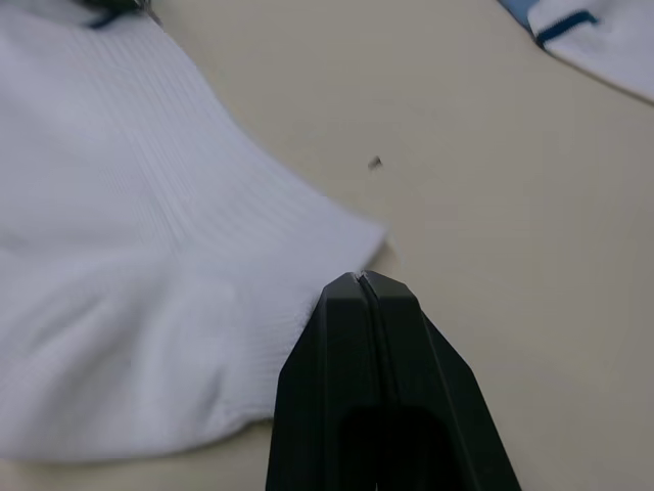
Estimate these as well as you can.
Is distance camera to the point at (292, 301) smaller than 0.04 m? No
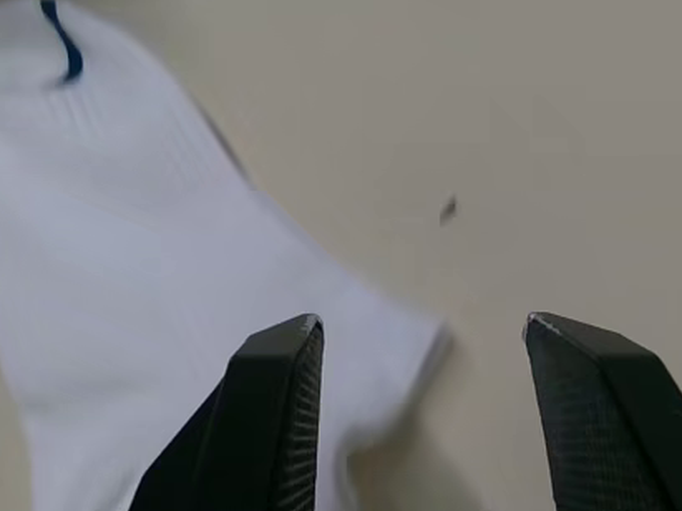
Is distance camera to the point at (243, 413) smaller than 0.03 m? No
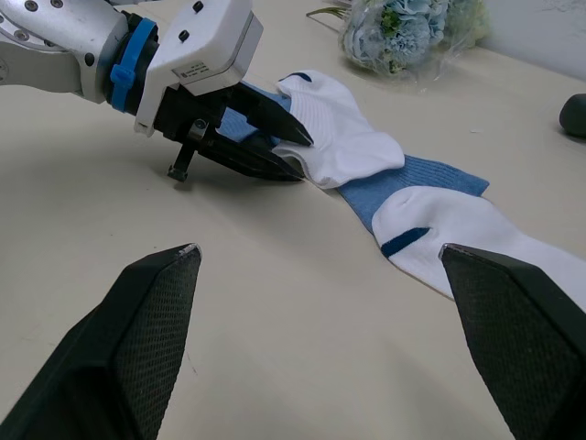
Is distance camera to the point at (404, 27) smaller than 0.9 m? Yes
